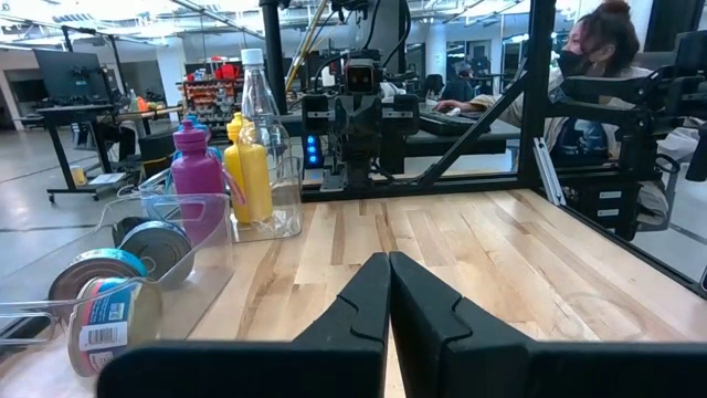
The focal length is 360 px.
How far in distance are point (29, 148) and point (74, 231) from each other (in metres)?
3.251

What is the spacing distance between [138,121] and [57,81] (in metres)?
1.076

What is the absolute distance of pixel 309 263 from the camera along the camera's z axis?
50.9 cm

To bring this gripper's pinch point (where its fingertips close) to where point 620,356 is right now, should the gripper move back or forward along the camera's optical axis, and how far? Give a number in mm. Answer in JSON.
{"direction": "back", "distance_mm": 74}

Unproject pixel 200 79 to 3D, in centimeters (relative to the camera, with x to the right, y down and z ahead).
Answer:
(-187.3, -148.2, 427.0)

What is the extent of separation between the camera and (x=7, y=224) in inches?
131.37

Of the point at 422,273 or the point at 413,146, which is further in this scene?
the point at 413,146

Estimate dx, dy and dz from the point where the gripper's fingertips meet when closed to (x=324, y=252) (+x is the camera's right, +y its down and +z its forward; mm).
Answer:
(-59, 56, 431)

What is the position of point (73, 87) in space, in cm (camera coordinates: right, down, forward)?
(-297.1, -120.4, 371.4)

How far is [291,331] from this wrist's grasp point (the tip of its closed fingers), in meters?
0.297

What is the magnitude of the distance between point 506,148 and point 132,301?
1011mm

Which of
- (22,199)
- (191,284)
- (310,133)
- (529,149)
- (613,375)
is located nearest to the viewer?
(613,375)

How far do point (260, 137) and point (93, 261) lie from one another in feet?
1.016

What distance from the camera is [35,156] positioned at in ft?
16.724

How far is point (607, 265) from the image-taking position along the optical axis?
1.477ft

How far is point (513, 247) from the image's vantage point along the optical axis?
51.6cm

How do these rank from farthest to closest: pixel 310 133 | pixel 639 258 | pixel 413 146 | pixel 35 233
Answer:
1. pixel 35 233
2. pixel 413 146
3. pixel 310 133
4. pixel 639 258

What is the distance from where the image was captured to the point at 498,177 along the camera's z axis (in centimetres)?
80.4

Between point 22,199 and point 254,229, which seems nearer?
point 254,229

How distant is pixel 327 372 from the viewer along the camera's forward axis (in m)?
0.036

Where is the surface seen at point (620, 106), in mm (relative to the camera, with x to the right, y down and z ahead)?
(536, -195, 719)

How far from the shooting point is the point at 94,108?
377.8 centimetres

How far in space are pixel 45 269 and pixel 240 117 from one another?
0.343m

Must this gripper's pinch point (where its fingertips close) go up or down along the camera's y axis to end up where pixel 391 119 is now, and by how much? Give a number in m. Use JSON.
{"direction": "up", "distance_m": 0.153}

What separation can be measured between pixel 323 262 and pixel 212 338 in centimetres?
18.3

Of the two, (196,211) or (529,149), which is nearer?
(196,211)

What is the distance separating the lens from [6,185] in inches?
183.72
